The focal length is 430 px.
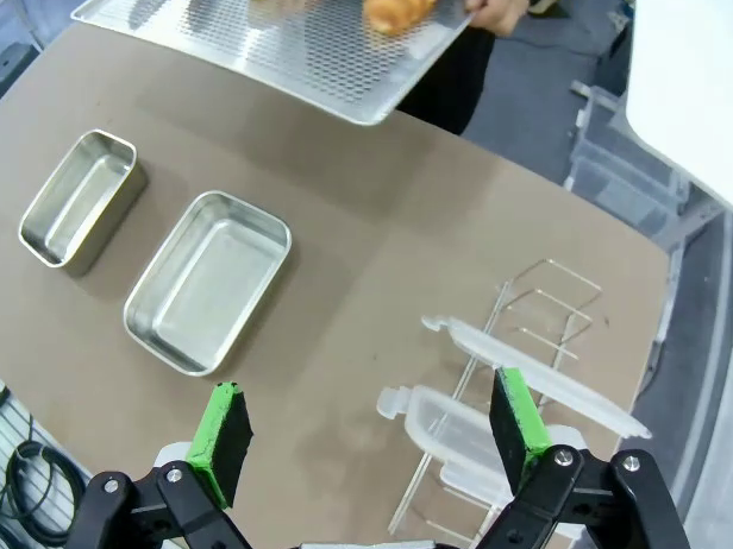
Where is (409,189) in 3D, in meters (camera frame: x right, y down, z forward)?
(0.052, -0.103, 0.516)

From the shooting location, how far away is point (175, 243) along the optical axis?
450 mm

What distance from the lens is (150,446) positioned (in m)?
0.415

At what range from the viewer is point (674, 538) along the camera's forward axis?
0.188 ft

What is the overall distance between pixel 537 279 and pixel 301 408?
0.990 ft

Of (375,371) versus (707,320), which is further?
(707,320)

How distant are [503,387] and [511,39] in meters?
2.185

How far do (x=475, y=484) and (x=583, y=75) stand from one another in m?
2.107

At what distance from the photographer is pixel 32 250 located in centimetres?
42.7

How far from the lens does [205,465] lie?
9.3 centimetres

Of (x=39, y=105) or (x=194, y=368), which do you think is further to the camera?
(x=39, y=105)

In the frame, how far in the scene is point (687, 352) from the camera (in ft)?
4.370

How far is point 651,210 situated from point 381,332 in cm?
150.8

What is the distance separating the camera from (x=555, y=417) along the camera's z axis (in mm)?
425

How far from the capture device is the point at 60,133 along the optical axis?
1.832ft

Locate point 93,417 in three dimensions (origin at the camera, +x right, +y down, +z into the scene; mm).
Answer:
(-323, 167, 422)

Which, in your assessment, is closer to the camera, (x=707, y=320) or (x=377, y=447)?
(x=377, y=447)
